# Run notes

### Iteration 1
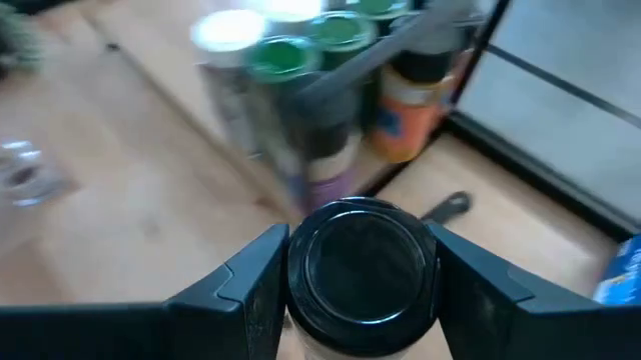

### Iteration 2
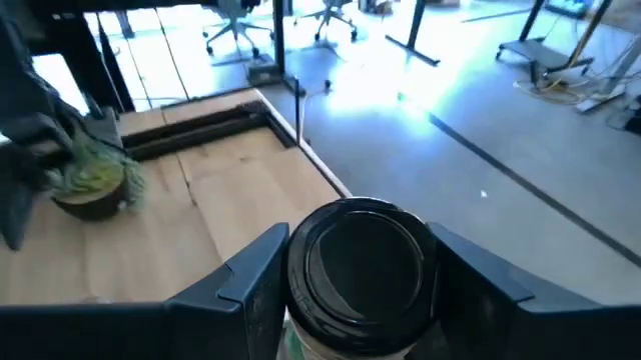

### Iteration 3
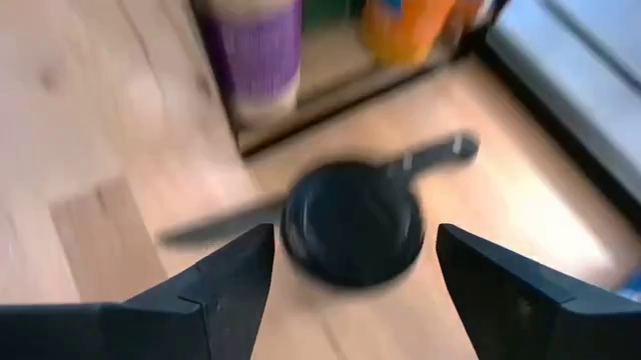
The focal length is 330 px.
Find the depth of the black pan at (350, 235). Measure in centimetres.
11.3
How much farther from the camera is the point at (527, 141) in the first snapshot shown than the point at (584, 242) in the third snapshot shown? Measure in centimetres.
118.3
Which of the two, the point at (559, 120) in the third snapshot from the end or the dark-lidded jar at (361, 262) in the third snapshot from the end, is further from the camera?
point at (559, 120) in the third snapshot from the end
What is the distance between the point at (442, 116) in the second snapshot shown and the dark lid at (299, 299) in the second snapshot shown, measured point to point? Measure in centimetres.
237.9
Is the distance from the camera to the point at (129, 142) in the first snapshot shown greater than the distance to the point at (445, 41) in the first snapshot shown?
Yes
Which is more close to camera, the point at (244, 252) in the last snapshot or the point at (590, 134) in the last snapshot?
point at (244, 252) in the last snapshot
